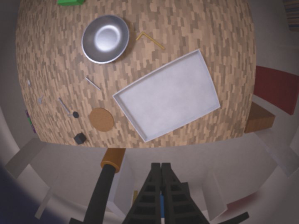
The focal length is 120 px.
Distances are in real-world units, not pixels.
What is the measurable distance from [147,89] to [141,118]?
0.096m

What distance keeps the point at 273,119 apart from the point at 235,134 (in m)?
1.097

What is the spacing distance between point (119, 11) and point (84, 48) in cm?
14.5

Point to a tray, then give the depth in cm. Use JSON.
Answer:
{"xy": [169, 96], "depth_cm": 32.9}

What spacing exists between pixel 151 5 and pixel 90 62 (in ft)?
0.781

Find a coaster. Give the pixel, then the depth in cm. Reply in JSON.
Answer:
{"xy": [101, 119], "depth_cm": 36.9}

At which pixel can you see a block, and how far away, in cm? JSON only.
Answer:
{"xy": [80, 138], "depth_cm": 37.9}

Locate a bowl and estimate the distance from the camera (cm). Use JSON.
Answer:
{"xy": [105, 38], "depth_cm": 26.4}

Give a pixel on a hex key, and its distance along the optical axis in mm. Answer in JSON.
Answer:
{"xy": [151, 39], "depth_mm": 264}

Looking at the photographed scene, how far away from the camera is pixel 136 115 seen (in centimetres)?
35.8

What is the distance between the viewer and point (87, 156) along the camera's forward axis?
172.8cm

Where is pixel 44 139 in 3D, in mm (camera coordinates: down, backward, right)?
(155, -451, -579)

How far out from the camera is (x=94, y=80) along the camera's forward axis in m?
0.319

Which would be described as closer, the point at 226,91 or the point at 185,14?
the point at 185,14

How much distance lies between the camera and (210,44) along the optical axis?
261mm

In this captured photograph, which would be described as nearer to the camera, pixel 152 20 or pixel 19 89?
pixel 152 20

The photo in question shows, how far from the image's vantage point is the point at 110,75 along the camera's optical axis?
1.023 ft

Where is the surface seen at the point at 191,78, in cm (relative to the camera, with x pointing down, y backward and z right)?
(-9.3, -30.4, 11.8)

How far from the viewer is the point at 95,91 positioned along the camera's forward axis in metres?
0.333

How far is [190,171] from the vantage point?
1.759m

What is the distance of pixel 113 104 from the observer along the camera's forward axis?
1.146ft

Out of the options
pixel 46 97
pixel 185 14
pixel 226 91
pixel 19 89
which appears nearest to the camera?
pixel 185 14
